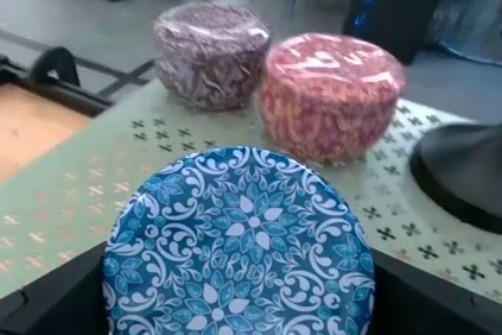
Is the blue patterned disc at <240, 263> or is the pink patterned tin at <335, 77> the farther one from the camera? The pink patterned tin.
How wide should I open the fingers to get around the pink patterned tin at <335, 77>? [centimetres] Around 5.8 centimetres.
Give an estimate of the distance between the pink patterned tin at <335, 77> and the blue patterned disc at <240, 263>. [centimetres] Around 11.6 centimetres.
